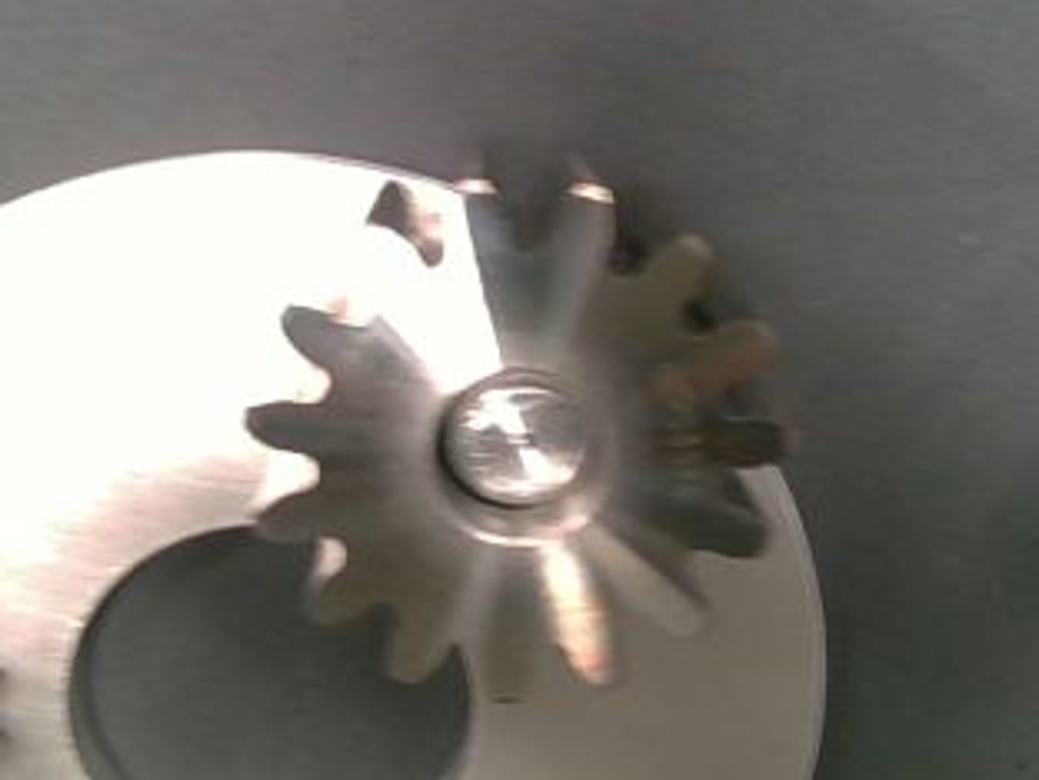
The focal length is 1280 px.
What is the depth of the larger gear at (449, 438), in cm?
11.3
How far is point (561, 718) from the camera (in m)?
0.161
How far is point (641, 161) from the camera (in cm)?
14.7
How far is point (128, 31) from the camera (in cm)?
14.0
